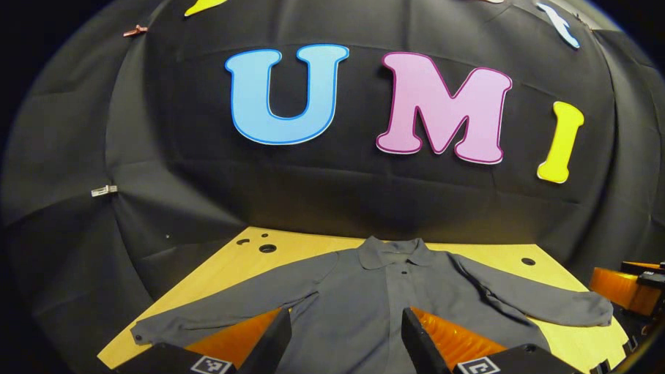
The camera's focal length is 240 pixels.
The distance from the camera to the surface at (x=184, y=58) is 537 mm.
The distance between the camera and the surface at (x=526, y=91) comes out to 415 mm.
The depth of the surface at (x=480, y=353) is 67 mm.
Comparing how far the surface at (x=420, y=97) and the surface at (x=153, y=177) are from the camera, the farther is the surface at (x=153, y=177).
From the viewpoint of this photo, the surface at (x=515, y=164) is 498 mm away.
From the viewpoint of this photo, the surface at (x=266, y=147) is 627 mm away.
